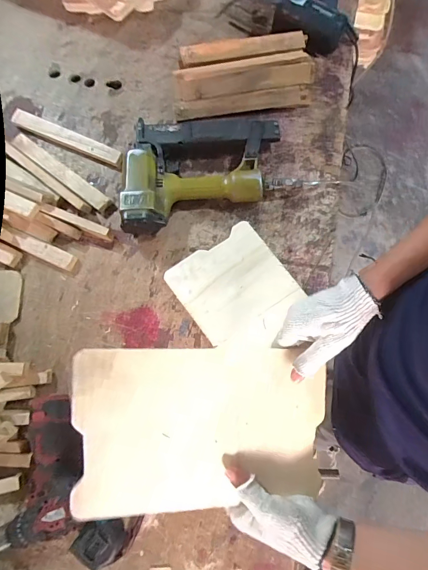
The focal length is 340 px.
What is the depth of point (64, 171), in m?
0.644
